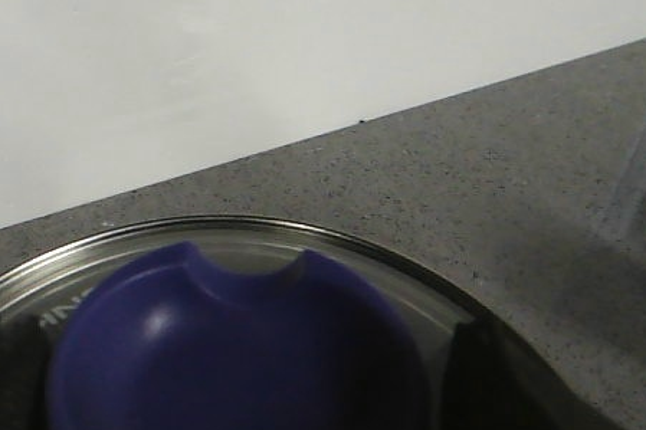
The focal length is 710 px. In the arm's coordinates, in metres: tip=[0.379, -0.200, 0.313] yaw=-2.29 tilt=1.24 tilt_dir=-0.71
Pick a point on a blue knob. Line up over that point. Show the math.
Blue knob: at (239, 397)
Where the gripper would land: (250, 368)
Offset right in the image ~ -0.002 m
Offset up in the image ~ -0.010 m
Image right, in the arm's axes = (cos(yaw), sin(yaw)) = (cos(-2.29), sin(-2.29)) = (-0.659, -0.752)
Image up, in the arm's axes = (-sin(yaw), cos(yaw)) = (0.752, -0.659)
Move = offset right * image right + offset up * image up = -0.002 * (-0.659, -0.752) + (-0.010) * (0.752, -0.659) = (-0.006, 0.008) m
New position = tip + move = (0.379, -0.200) + (-0.006, 0.008) = (0.373, -0.192) m
Length of the move = sqrt((-0.006)**2 + 0.008**2) = 0.010 m
Lined up before moving (within 0.02 m)? 0.010 < 0.02, so yes
